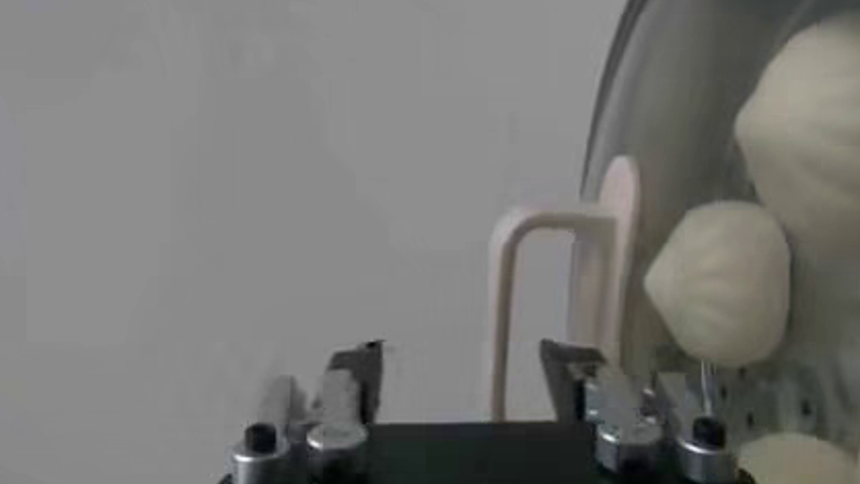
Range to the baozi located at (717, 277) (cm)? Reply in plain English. The baozi located at (717, 277) sits 28.8 centimetres from the camera.
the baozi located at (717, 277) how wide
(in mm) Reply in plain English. A grasp on the baozi located at (717, 277) requires a jaw opening of about 60 millimetres.
